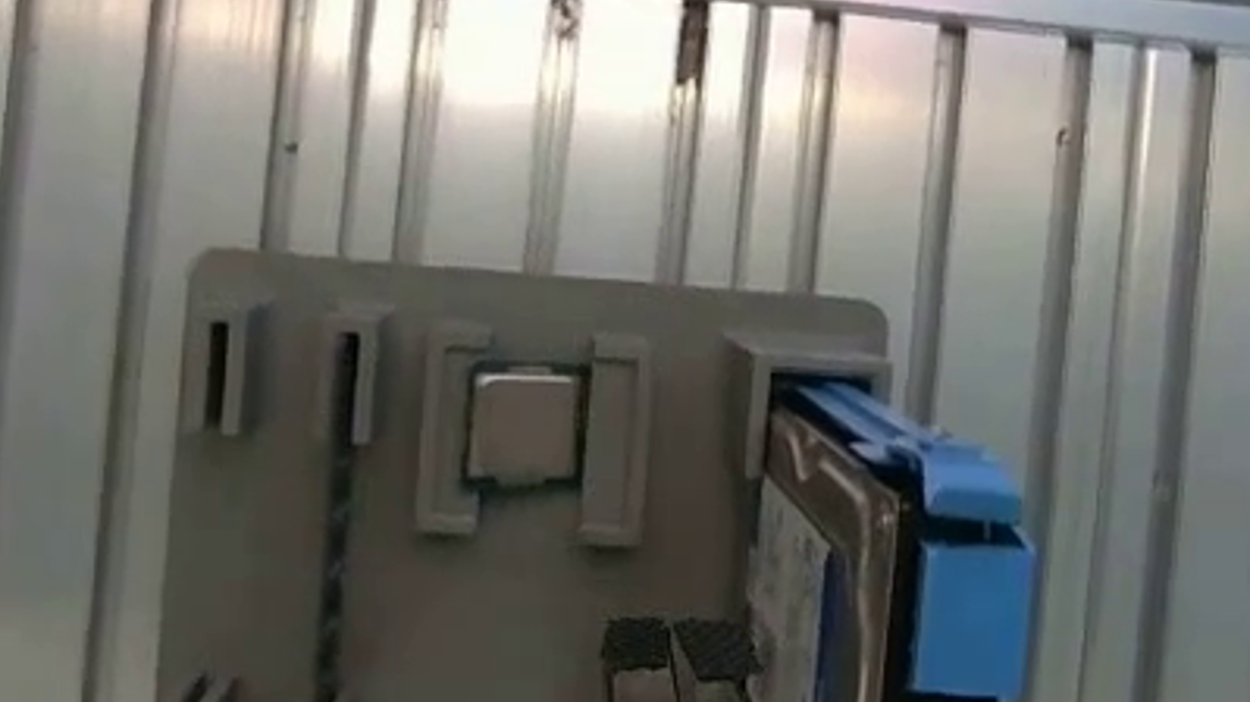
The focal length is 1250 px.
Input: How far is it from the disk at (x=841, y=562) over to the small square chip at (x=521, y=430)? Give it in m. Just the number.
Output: 0.129
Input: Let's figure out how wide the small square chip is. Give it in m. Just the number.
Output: 0.033
